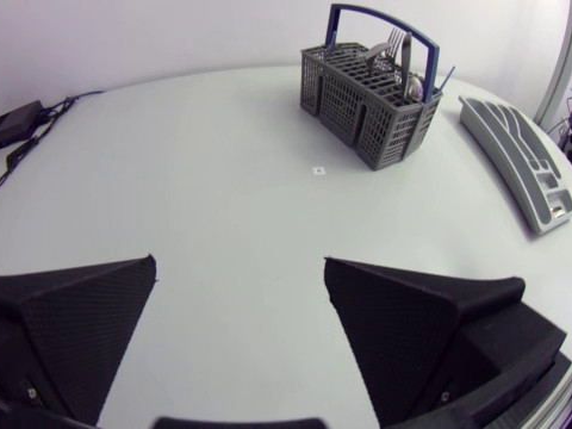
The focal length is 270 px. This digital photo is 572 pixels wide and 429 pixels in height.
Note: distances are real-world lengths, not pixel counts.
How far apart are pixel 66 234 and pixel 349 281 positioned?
1.354 feet

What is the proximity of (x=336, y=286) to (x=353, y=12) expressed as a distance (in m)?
0.69

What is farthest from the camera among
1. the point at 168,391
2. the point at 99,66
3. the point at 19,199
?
the point at 99,66

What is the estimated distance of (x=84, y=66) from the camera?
1.544 ft

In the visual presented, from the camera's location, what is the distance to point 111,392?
0.20 meters

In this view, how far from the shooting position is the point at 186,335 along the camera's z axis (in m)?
0.26

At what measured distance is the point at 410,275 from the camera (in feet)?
0.23

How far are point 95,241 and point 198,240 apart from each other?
15.5 cm

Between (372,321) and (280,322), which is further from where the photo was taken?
(280,322)

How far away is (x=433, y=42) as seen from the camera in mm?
269

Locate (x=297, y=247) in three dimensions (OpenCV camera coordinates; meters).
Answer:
(0.014, 0.040, 0.331)

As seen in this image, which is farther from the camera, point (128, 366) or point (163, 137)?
point (163, 137)

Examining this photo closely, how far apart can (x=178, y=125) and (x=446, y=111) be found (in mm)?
621

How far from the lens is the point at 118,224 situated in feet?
1.08

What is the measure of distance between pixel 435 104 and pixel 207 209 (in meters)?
0.39

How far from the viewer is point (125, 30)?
44.0cm

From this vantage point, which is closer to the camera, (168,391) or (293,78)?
(168,391)

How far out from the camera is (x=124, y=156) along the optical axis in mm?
407

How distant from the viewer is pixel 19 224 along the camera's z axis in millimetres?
304

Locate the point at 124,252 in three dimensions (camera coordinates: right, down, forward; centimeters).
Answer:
(-20.8, 5.3, 30.6)

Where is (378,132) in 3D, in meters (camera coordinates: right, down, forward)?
(0.137, -0.114, 0.364)

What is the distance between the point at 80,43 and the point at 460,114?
95.0 cm

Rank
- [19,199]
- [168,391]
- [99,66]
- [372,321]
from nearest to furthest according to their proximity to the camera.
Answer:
[372,321], [168,391], [19,199], [99,66]
